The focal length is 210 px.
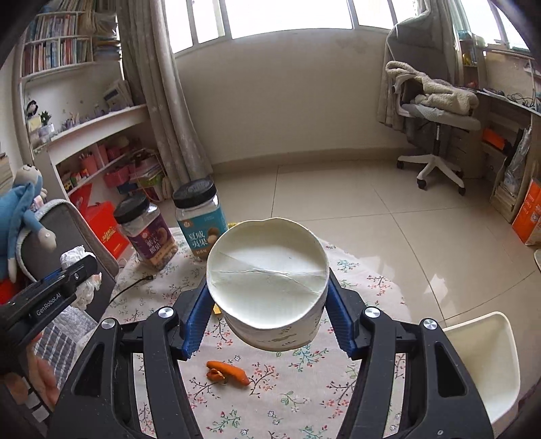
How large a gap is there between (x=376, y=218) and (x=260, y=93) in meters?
1.13

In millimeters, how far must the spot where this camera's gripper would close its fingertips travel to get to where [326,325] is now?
218

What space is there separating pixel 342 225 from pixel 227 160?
3.570 ft

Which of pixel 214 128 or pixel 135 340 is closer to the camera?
pixel 135 340

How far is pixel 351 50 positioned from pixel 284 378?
170.8 centimetres

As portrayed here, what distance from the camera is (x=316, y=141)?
1.47 m

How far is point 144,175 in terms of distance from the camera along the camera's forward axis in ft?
4.07

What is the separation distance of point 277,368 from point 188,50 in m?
1.80

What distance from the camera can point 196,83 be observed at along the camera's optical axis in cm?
122.6

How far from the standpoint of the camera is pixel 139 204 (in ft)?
1.22

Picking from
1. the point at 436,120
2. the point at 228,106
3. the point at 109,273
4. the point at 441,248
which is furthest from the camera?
the point at 228,106

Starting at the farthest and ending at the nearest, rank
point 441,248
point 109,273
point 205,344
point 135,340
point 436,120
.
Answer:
point 436,120
point 441,248
point 109,273
point 205,344
point 135,340

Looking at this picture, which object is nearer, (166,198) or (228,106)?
(228,106)

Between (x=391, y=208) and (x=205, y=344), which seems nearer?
(x=205, y=344)

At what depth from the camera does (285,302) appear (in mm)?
79

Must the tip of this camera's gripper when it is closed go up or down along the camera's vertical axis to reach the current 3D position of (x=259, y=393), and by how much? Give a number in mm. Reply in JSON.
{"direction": "down", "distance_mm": 198}

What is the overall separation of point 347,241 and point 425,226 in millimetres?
407

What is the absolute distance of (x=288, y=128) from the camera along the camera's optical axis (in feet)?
4.68

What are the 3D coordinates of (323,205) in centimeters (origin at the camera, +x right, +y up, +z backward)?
(27.0, 8.1, -105.5)

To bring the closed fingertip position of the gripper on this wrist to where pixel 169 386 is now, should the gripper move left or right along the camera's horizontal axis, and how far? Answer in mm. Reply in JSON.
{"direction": "left", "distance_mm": 30}

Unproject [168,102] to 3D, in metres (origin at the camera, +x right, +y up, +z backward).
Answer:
(-0.666, 0.773, -1.083)

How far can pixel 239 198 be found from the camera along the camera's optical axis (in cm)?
125.7

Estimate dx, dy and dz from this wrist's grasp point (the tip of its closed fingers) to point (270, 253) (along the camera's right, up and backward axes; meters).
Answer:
(-0.001, 0.022, 0.035)

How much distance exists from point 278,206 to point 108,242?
0.99 m

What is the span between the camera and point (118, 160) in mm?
1236

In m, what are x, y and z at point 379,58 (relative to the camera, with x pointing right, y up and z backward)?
(0.785, 1.169, -1.004)

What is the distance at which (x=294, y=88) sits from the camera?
124.4 cm
